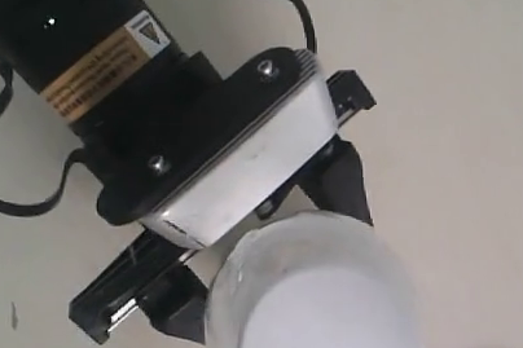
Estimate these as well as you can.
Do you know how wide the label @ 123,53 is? roughly 0.016 m
